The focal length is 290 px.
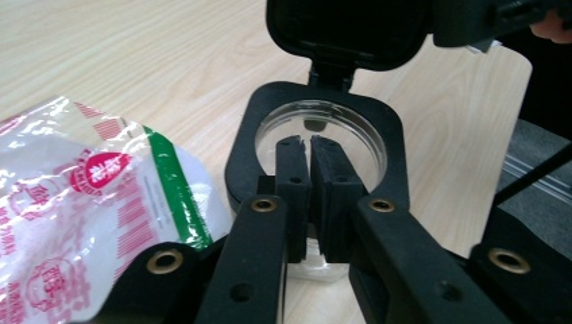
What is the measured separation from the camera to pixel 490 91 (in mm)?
297

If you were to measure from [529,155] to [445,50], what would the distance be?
109.4 centimetres

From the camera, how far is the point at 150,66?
0.892ft

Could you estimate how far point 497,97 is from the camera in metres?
0.292

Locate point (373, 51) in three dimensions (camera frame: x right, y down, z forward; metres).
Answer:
(0.039, -0.050, 0.131)

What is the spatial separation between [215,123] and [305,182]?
0.171 meters

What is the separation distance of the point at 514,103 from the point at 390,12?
251mm

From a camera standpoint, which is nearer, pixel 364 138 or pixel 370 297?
pixel 370 297

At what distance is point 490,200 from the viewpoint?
8.61 inches

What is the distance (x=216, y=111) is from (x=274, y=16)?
12.8 centimetres

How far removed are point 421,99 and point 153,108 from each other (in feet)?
0.797

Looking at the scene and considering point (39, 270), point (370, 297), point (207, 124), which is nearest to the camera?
point (370, 297)

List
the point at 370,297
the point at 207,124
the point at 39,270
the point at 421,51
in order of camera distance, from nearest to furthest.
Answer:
1. the point at 370,297
2. the point at 39,270
3. the point at 207,124
4. the point at 421,51

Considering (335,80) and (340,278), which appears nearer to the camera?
(335,80)

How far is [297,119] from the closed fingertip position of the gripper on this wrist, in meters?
0.035

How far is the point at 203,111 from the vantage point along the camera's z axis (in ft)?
0.803

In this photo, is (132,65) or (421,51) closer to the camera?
(132,65)

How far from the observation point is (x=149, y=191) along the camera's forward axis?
13.7 centimetres

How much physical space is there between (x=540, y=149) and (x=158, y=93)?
4.667 ft

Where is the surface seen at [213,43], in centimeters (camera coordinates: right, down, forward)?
(-7.5, -12.2, 30.1)

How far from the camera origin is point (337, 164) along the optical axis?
0.093 m

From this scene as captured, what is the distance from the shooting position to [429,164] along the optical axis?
0.234 metres

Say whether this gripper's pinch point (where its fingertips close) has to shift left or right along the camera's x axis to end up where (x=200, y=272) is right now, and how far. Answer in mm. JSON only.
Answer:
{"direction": "left", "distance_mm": 27}

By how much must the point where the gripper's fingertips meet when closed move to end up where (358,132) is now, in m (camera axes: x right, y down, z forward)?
(0.023, -0.015, 0.023)

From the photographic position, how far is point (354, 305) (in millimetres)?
168

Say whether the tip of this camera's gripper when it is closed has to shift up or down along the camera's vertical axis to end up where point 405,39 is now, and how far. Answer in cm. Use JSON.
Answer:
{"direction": "up", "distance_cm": 5.5}

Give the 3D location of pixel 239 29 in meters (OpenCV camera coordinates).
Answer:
(-0.051, -0.147, 0.322)
